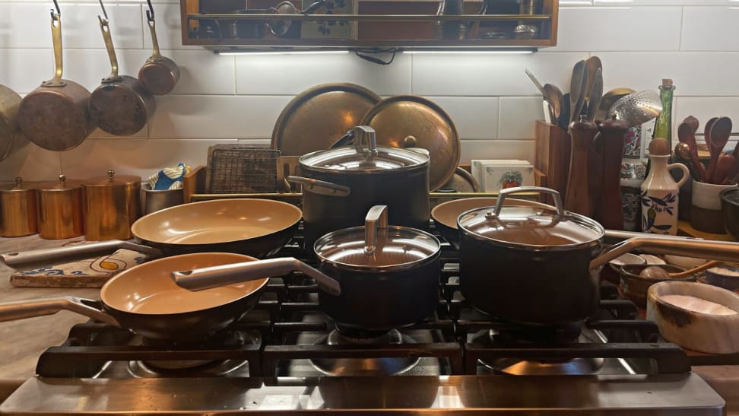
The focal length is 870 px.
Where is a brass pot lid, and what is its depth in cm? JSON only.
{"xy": [320, 117], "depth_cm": 167.5}
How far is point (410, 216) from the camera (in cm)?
125.3
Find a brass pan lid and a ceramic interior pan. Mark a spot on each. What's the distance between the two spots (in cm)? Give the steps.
Brass pan lid: at (418, 132), depth ≈ 163.0 cm
Ceramic interior pan: at (220, 227), depth ≈ 141.8 cm
Offset in the image plane ≈ 37.8 cm
Depth offset = 163.0 - 141.8 = 21.2 cm
Distance = √(offset in the image plane² + depth offset²) = √(37.8² + 21.2²) = 43.3 cm
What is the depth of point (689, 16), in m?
1.68
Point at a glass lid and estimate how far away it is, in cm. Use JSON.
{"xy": [530, 223], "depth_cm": 115.3}
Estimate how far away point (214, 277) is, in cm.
101.5
